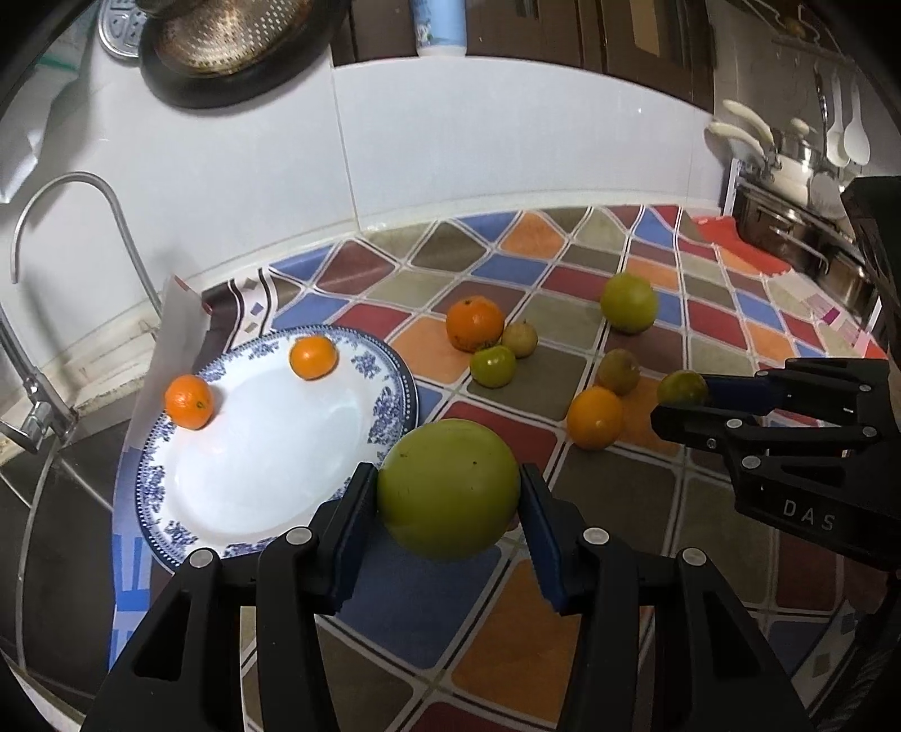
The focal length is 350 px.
If this photo were flipped left-to-right, would the large green fruit seen at (449,483) appear to the right or left of the orange seen at (596,410)?
Right.
If a tool sweeps the large green fruit seen at (449,483) leftward in the camera image, does the large green fruit seen at (449,483) get closer to the orange seen at (596,410)?
No.
A hand reaching in from which edge of the photo is more likely to knock the blue-and-white plate seen at (282,443), right or left?
Left.
